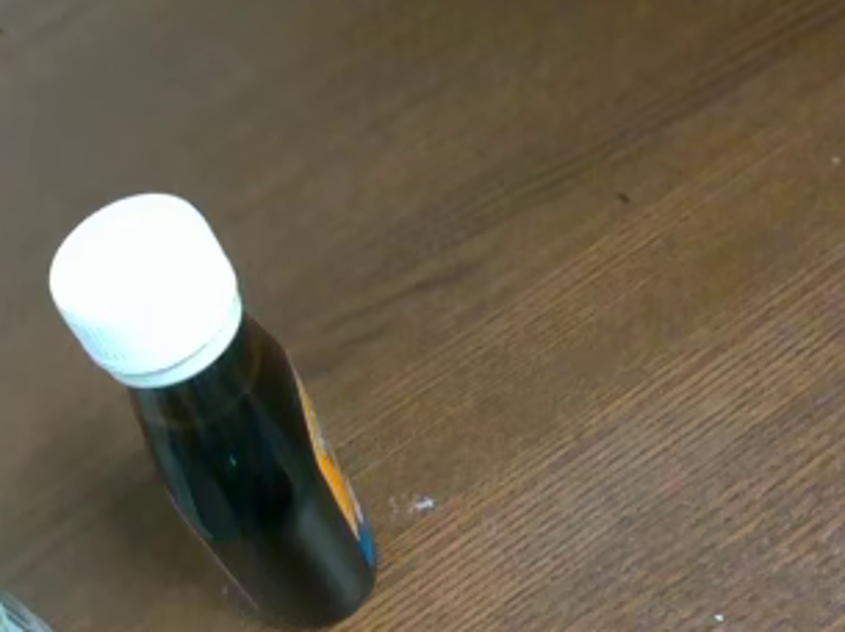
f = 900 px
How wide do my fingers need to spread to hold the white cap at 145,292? 29 mm.
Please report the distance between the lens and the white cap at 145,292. 150 mm.
